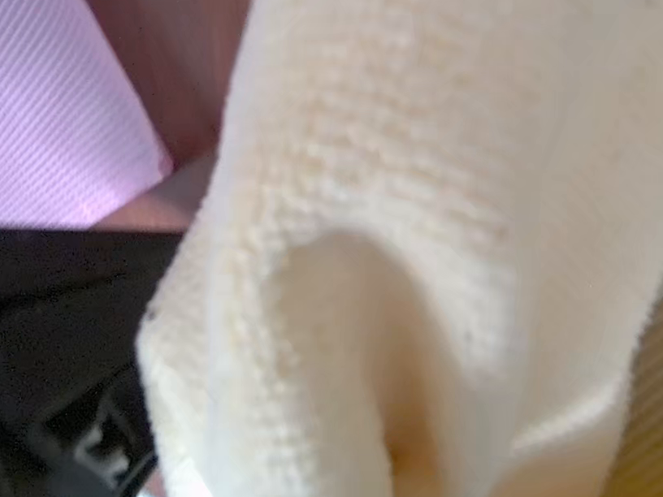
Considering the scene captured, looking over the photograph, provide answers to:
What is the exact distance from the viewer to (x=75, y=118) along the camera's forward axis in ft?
0.612

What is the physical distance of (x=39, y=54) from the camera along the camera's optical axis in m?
0.180

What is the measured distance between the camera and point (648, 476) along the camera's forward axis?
0.134 m

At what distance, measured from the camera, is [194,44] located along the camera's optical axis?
0.472 ft

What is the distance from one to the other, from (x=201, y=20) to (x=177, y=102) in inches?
1.04

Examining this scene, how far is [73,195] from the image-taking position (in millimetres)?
211

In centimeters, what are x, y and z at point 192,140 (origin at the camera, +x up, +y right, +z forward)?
(3.0, -4.0, 16.3)

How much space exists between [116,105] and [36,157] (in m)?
0.057

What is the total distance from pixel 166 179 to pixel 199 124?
27 millimetres

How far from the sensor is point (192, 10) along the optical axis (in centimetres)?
13.9

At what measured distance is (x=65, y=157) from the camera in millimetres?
200

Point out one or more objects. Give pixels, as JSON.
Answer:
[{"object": "cloth", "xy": [474, 66]}]

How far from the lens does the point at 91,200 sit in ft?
0.675

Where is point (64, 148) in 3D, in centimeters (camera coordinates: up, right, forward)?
(3.3, -9.1, 19.8)
